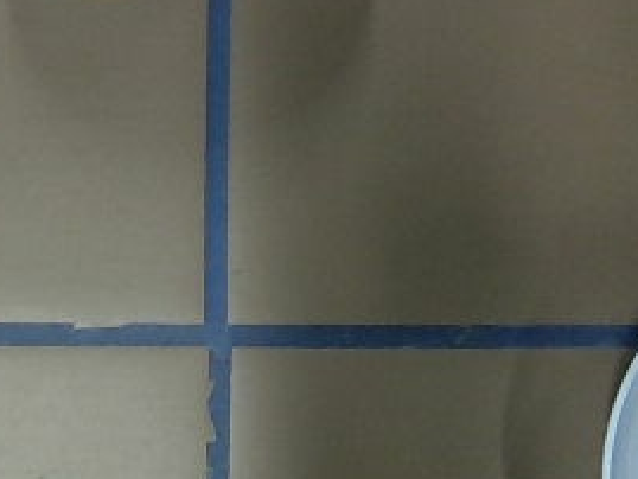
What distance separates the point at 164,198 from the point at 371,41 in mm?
108

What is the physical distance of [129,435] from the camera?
18.62 inches

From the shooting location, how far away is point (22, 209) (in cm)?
46.9

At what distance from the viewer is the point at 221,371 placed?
476 millimetres

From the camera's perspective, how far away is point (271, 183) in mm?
477

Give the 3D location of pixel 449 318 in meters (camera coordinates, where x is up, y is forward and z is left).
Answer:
(-0.034, 0.483, -0.055)

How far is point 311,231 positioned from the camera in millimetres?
478

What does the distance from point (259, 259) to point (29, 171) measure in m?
0.107

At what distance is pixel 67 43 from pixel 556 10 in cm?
20.4

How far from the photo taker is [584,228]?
486 mm

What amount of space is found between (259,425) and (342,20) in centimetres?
17.6

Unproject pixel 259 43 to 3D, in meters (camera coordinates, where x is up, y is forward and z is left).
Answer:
(0.082, 0.476, 0.026)

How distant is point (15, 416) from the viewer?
469 mm

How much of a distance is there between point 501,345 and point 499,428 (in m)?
0.036

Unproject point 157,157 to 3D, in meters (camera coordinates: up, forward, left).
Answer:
(0.035, 0.473, 0.069)

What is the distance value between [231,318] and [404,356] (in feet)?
0.250

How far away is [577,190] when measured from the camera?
48.6cm

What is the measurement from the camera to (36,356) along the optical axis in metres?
0.470
